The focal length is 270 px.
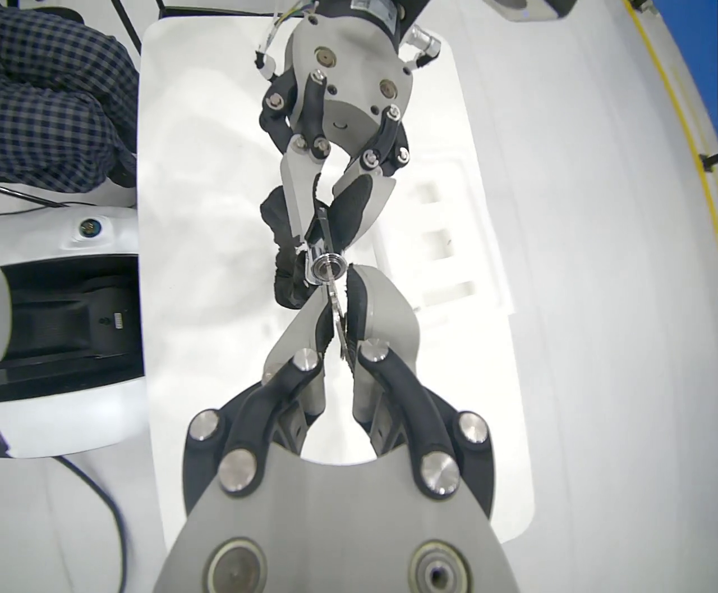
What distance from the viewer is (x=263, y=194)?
0.43 m

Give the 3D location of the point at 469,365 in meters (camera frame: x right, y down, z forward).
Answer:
(0.210, 0.144, 0.461)

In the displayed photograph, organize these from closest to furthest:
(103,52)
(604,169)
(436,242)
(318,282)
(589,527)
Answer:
(318,282) < (436,242) < (103,52) < (589,527) < (604,169)

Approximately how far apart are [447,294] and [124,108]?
799 mm

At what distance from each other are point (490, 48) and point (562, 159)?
72.3 cm

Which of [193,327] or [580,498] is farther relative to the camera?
[580,498]

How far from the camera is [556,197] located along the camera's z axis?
1313 mm

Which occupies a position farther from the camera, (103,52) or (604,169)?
(604,169)

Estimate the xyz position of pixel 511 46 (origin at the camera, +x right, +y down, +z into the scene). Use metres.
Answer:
(0.919, -1.340, 1.384)

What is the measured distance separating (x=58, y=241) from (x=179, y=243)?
1.443 ft

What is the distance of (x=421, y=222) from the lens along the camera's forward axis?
1.451ft

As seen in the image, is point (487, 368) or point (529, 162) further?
point (529, 162)

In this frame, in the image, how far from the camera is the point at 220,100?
0.43 m

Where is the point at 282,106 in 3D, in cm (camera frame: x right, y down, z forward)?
(-3.5, -9.2, 13.5)

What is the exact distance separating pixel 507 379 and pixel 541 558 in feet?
4.39

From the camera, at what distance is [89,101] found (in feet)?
1.63

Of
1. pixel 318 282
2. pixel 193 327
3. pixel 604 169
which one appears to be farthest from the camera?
pixel 604 169

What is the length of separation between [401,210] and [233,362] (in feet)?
1.15

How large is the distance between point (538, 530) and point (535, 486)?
0.662ft

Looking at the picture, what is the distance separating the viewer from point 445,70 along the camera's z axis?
0.51m

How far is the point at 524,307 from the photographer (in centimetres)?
120.0

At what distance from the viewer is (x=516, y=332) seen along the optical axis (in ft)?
3.86

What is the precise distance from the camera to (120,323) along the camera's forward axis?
65.2cm
